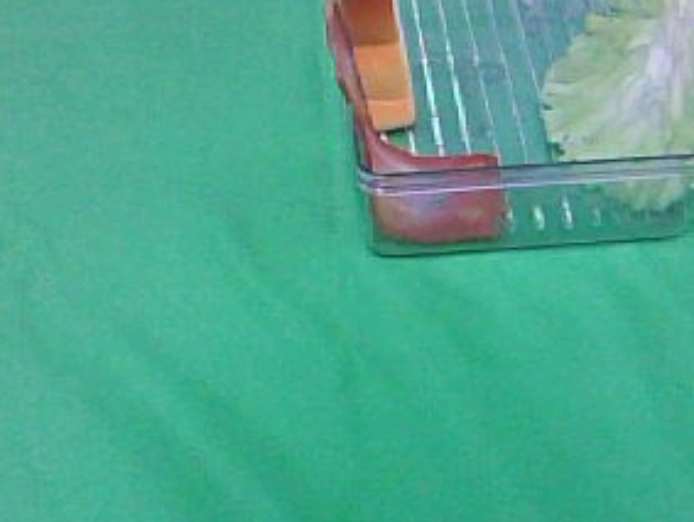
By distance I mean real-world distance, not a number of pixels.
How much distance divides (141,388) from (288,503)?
0.222 feet

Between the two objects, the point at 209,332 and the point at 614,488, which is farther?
the point at 209,332

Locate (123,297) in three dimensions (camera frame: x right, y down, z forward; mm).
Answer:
(-81, 13, 440)

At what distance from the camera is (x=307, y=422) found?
40.8 cm

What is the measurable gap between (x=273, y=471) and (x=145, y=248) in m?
0.107

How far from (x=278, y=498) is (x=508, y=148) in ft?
0.588

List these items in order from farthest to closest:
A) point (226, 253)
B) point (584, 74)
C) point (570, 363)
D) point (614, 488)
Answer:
point (584, 74) → point (226, 253) → point (570, 363) → point (614, 488)

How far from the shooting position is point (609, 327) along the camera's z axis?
43.4 cm

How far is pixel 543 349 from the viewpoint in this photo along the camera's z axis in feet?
1.403

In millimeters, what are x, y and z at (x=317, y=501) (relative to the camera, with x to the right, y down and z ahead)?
(-10, 78, 390)

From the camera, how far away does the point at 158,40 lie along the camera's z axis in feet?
1.723

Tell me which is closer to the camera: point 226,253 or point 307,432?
point 307,432

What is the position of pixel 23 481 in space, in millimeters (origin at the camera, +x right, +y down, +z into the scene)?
(-106, 72, 394)

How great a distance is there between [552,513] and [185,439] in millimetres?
124

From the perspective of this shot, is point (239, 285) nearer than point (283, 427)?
No

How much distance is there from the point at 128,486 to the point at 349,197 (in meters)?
0.144

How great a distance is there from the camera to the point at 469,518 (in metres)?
0.386

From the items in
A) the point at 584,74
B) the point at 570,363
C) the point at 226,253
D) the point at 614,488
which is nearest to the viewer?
the point at 614,488

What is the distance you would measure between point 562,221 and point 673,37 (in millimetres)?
82

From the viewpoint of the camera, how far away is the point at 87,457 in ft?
1.311

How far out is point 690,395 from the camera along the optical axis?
41.6 centimetres

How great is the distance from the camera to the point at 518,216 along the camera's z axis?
0.452m

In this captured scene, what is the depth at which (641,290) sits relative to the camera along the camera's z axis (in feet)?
1.456
